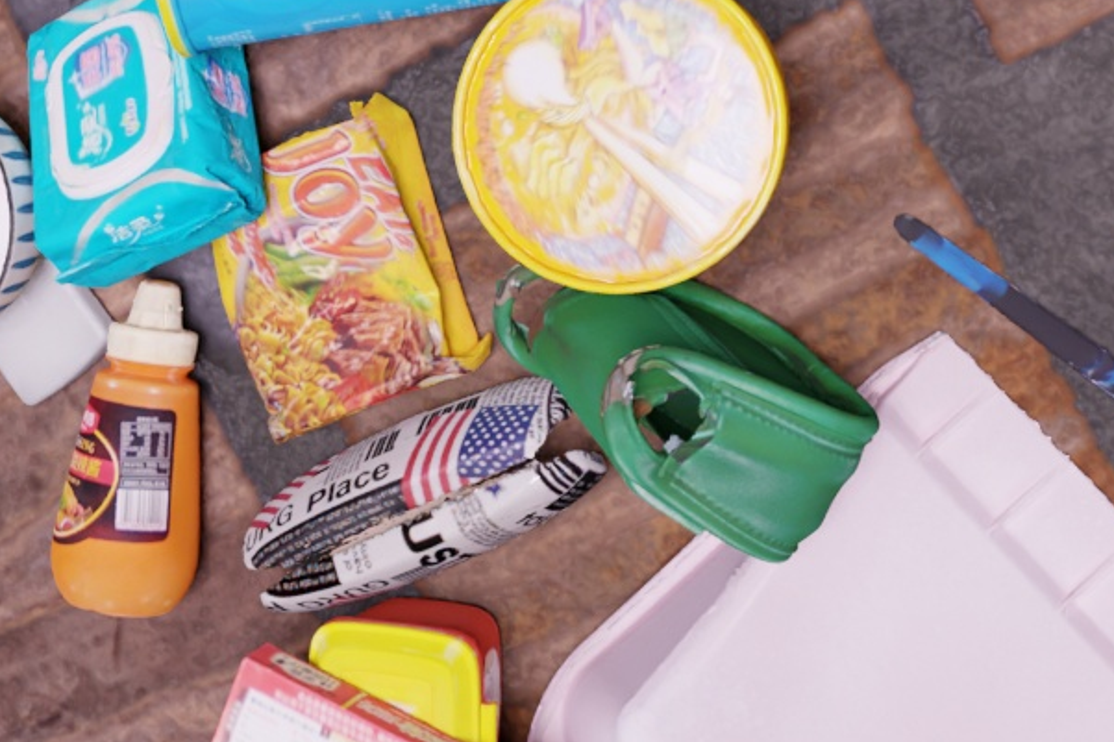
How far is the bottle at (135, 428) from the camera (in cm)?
76.9
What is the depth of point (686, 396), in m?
0.60
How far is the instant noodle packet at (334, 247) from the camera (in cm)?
73.6
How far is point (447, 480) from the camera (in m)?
0.69
